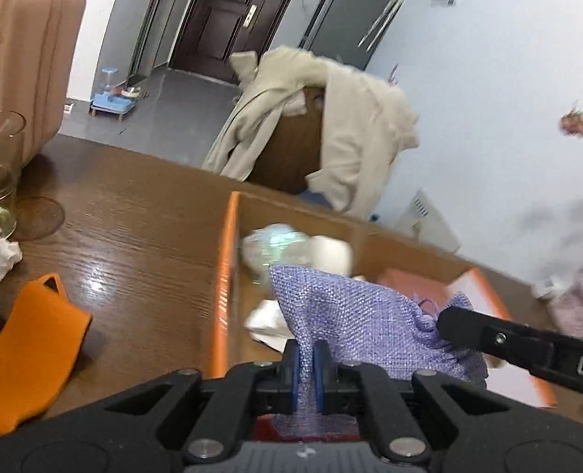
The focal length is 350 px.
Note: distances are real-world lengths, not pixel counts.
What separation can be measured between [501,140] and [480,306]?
956 millimetres

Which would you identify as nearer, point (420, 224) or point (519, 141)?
point (519, 141)

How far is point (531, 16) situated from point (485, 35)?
29.7 centimetres

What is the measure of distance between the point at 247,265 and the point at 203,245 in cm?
6.3

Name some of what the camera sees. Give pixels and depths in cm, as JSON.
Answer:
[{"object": "cardboard box", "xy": [223, 278], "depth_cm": 22.6}, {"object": "purple pouch", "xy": [356, 320], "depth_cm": 15.9}, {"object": "orange strap", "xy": [18, 348], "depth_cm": 17.4}]

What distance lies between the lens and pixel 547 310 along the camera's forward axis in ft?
2.024

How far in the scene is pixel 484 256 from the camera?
3.324 ft

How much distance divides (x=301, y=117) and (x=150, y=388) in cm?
95.2

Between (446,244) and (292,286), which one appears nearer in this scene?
(292,286)

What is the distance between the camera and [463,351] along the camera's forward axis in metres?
0.160

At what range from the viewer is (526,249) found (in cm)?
84.7

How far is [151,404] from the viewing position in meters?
0.076

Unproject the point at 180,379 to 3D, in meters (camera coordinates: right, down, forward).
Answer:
(-0.031, 0.039, 0.086)

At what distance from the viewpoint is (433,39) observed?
1655mm

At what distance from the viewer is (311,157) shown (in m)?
1.000

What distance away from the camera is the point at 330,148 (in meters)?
0.974

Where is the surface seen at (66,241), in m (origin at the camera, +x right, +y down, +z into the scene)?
(-0.217, 0.000, 0.281)

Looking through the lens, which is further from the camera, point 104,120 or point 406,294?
point 104,120
